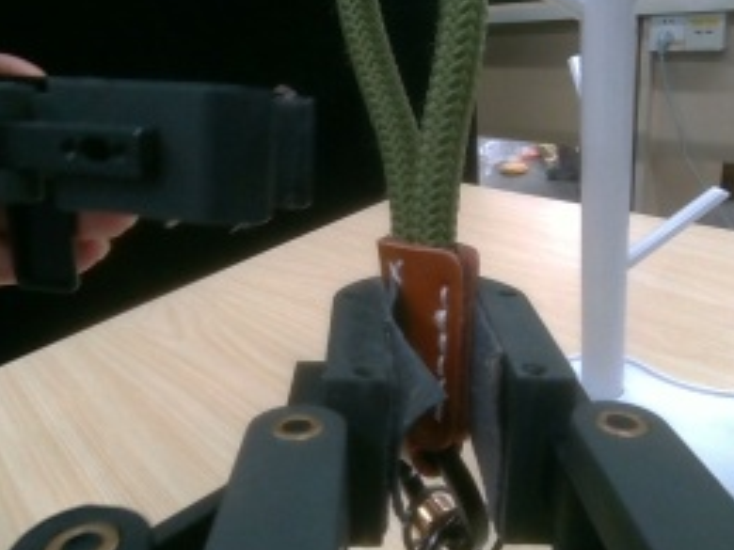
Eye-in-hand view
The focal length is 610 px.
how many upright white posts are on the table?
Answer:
there's one upright white post.
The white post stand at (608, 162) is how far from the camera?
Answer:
The camera is 9.7 inches from the white post stand at (608, 162).
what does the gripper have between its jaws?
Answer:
a brown leather tab on a green braided cord
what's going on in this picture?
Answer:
a dark gripper is working over a light wood table next to a white post, while a hand on the left holds a black device.
